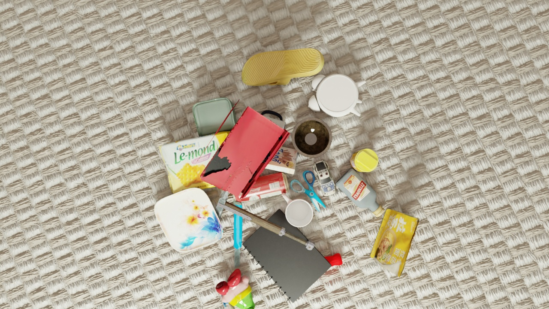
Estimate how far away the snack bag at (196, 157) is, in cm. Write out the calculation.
Edges: (158, 149), (228, 133)
True span: about 21.9 cm
Apparent span = sqrt((228 - 158)^2 + (149 - 133)^2) = 72 px
Focal length: about 390 px
Distance = focal length * true span / apparent span = 390 * 21.9 / 72 = 118.6 cm
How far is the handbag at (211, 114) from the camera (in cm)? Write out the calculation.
Edges: (194, 120), (234, 112)
True span: about 12.4 cm
Apparent span = sqrt((234 - 194)^2 + (120 - 112)^2) = 41 px
Distance = focal length * true span / apparent span = 390 * 12.4 / 41 = 118.0 cm
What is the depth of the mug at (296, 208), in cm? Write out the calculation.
Edges: (282, 193), (308, 224)
True span: about 12.1 cm
Apparent span = sqrt((308 - 282)^2 + (224 - 193)^2) = 40 px
Distance = focal length * true span / apparent span = 390 * 12.1 / 40 = 118.0 cm
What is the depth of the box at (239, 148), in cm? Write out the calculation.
Edges: (269, 120), (221, 189)
True span: about 22.0 cm
Apparent span = sqrt((269 - 221)^2 + (189 - 120)^2) = 84 px
Distance = focal length * true span / apparent span = 390 * 22.0 / 84 = 102.1 cm
